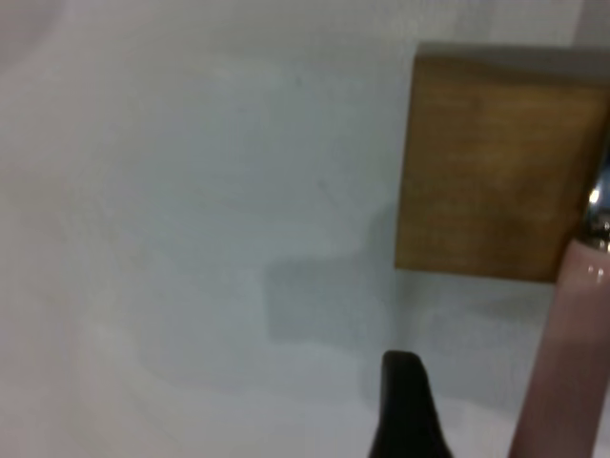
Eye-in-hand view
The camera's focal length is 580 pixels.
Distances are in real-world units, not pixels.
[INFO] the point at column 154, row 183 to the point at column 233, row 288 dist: 3cm
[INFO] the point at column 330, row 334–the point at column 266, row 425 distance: 4cm
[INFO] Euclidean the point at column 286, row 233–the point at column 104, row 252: 5cm
